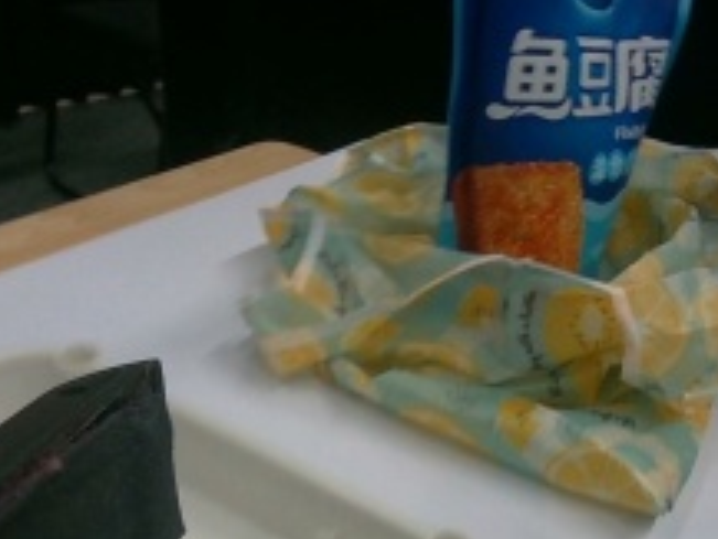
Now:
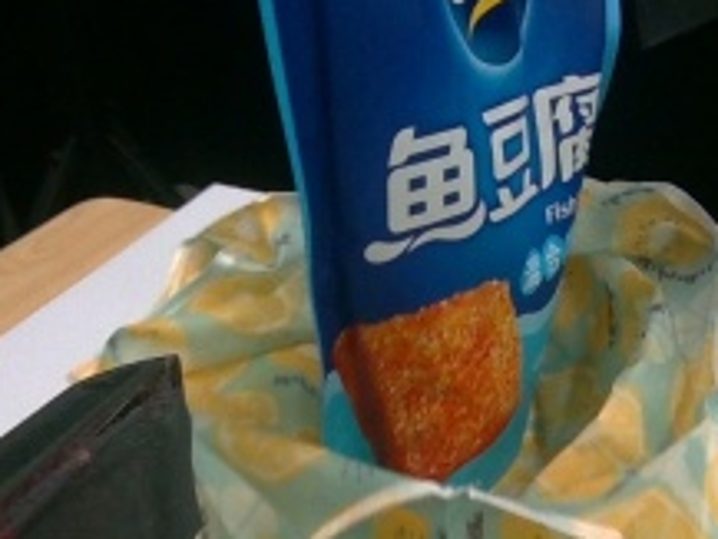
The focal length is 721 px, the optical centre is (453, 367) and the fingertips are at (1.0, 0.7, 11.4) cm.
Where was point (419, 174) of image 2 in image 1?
[530, 63]
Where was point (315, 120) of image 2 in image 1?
[474, 9]
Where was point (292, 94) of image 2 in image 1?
out of view
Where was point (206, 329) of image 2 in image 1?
[357, 205]
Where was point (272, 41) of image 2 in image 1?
out of view
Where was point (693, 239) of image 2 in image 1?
out of view
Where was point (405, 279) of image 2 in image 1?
[509, 137]
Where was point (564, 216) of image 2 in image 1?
[627, 137]
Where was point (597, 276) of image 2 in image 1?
[652, 208]
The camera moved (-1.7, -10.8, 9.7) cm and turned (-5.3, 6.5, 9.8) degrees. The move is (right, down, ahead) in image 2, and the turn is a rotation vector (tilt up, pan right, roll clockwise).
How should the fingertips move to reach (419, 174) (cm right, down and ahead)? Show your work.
Same point in image 1: (530, 63)
Lens distortion: small
With the camera's turn undone = (530, 63) rotated by (5.3, -6.5, -9.8) degrees = (389, -20)
Shift in y = -20 - 174 = -194 px
Pixels from centre = -20 - 367 = -387 px
Depth = (focal length · move down - pixels from centre · move ahead) / shift = (721 · (-10.8) - (-387) · 9.7) / (-194) = (-7786.8 - (-3753.9)) / (-194) = -4032.9 / (-194) = 20.8 cm
Right of the camera = (x - centre x) · depth / focal length = (419 - 453) · 20.8 / 721 = -1.0 cm
Down from the camera = (y - centre y) · depth / focal length = (174 - 367) · 20.8 / 721 = -5.6 cm
Offset = (right, down, depth) - fingertips = (-1.0, -5.6, 20.8) - (1.0, 0.7, 11.4) = (-2.0, -6.3, 9.4) cm
Between the fingers? no
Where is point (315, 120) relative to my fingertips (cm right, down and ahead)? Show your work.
Same point in image 1: (474, 9)
Lens distortion: small
With the camera's turn undone = (474, 9) rotated by (5.3, -6.5, -9.8) degrees = (320, -73)
Shift in y = -73 - 120 = -193 px
Pixels from centre = -73 - 367 = -440 px
Depth = (focal length · move down - pixels from centre · move ahead) / shift = (721 · (-10.8) - (-440) · 9.7) / (-193) = (-7786.8 - (-4268)) / (-193) = -3518.8 / (-193) = 18.2 cm
Right of the camera = (x - centre x) · depth / focal length = (315 - 453) · 18.2 / 721 = -3.5 cm
Down from the camera = (y - centre y) · depth / focal length = (120 - 367) · 18.2 / 721 = -6.2 cm
Offset = (right, down, depth) - fingertips = (-3.5, -6.2, 18.2) - (1.0, 0.7, 11.4) = (-4.5, -6.9, 6.8) cm
Between the fingers? no
